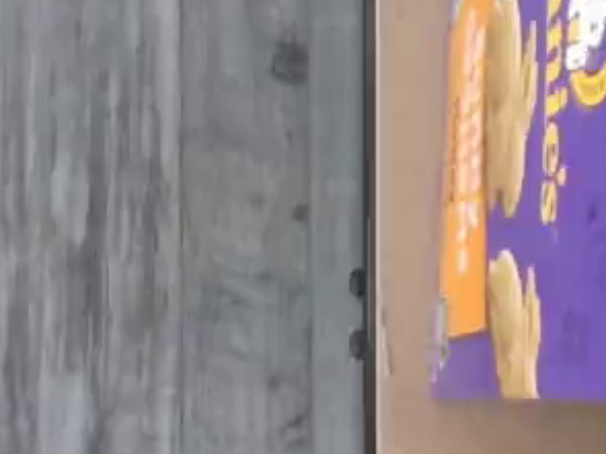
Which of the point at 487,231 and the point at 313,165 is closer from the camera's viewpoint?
the point at 487,231

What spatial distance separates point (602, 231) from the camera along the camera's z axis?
21.5 cm

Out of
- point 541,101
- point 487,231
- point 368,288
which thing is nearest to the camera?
point 541,101

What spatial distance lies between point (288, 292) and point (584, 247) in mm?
234

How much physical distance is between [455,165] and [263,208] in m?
0.12

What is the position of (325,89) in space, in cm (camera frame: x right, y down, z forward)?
(0.8, -5.1, 46.2)

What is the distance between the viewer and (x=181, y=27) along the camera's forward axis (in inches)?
18.14

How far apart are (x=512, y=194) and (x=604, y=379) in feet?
0.25

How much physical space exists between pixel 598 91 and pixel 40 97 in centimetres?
27.6

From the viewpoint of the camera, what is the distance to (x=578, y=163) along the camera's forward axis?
23.0 cm

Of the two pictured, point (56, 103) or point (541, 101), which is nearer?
point (541, 101)

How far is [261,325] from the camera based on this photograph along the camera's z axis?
17.65 inches

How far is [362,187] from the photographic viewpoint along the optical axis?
1.506ft

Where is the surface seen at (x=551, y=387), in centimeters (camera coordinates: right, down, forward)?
(4.9, 3.1, 24.2)

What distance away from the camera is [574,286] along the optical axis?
230mm

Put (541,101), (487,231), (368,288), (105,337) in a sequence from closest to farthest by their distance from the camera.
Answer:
1. (541,101)
2. (487,231)
3. (368,288)
4. (105,337)

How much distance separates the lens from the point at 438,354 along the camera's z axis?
1.206 feet

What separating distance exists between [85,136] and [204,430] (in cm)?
11.5

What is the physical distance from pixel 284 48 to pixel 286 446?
0.481ft

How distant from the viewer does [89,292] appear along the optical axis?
0.45 meters

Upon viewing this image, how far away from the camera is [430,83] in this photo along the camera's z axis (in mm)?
395

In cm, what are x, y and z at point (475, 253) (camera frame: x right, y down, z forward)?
(4.4, 0.7, 31.4)

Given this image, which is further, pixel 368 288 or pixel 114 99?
pixel 114 99
